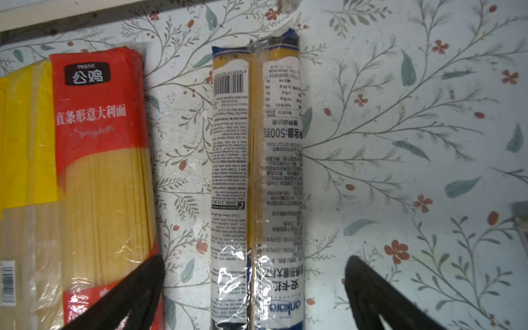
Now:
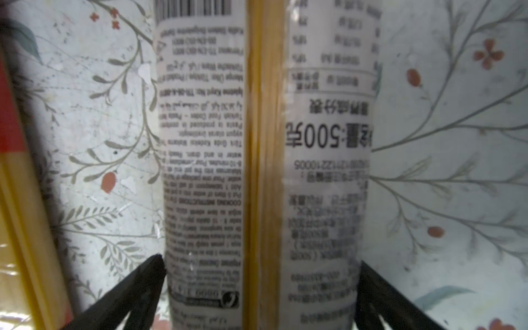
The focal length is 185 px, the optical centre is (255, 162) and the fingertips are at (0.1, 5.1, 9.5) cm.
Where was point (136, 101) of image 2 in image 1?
[199, 127]
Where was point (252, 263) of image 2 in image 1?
[250, 187]
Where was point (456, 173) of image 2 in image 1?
[355, 155]
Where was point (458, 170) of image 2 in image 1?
[356, 154]
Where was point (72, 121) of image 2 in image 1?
[169, 136]
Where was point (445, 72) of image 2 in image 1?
[342, 108]
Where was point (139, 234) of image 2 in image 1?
[195, 192]
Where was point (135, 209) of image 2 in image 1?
[194, 178]
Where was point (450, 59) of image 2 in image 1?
[343, 103]
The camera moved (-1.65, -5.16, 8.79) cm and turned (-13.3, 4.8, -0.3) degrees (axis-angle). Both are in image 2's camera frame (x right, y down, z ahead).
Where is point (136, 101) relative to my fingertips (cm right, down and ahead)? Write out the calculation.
Match in image 1: (199, 127)
Lens distortion: small
Corrected for the turn = (199, 127) rotated by (13.3, -4.8, 0.3) degrees = (177, 77)
Shift in x = 177 - 136 = 41 px
Pixels from centre = 177 - 255 = -78 px
Depth = (focal length · move right - pixels from centre · move ahead) / shift = (185 · (-1.65) - (-78) · 8.79) / 41 = (-305.25 - (-685.62)) / 41 = 380.37 / 41 = 9.3 cm
Right of the camera ≈ -6.0 cm
Down from the camera ≈ -2.8 cm
Offset = (right, down, depth) - fingertips = (-6.0, -2.8, 9.3) - (0.1, 5.1, 9.5) = (-6.1, -7.9, -0.2) cm
Is that point where the fingertips would close? no
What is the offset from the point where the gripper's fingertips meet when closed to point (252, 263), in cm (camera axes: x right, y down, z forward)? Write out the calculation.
Match in image 1: (250, 187)
Lens distortion: small
Corrected for the turn = (250, 187) rotated by (13.3, -4.8, 0.3) degrees = (234, 144)
Shift in y = 144 - 263 = -119 px
Pixels from centre = 144 - 162 = -18 px
Depth = (focal length · move down - pixels from centre · move ahead) / shift = (185 · (-5.16) - (-18) · 8.79) / (-119) = (-954.6 - (-158.22)) / (-119) = -796.38 / (-119) = 6.7 cm
Right of the camera ≈ -0.1 cm
Down from the camera ≈ 3.4 cm
Offset = (right, down, depth) - fingertips = (-0.1, 3.4, 6.7) - (0.1, 5.1, 9.5) = (-0.2, -1.7, -2.8) cm
Is that point where the fingertips would close? no
